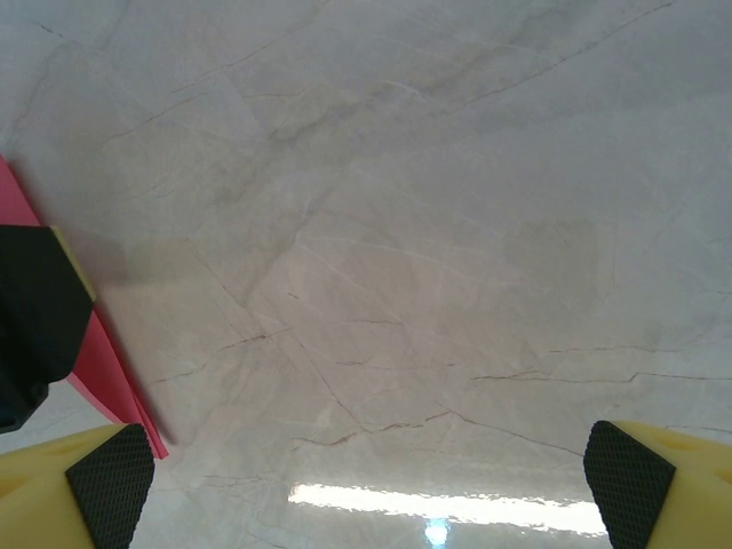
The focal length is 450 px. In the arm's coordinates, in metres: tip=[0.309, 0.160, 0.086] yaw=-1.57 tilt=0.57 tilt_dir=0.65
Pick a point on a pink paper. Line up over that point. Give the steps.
Pink paper: pixel (100, 378)
Spot straight below the gripper: (442, 368)
Error right in the picture ≈ -0.157 m
Error up in the picture ≈ -0.012 m
Picture right, in the arm's axes = (cos(yaw), sin(yaw)) = (cos(-1.57), sin(-1.57)) = (0.001, -1.000)
Picture up, in the arm's axes = (-sin(yaw), cos(yaw)) = (1.000, 0.001)
Move = error right × picture right + error up × picture up = -0.157 × (0.001, -1.000) + (-0.012) × (1.000, 0.001) = (-0.012, 0.157) m
Goal = tip + move = (0.309, 0.160) + (-0.012, 0.157) = (0.297, 0.317) m
Length of the move = √((-0.012)² + 0.157²) = 0.157 m
Already lined up (within 0.02 m)? 0.157 ≥ 0.02, so no
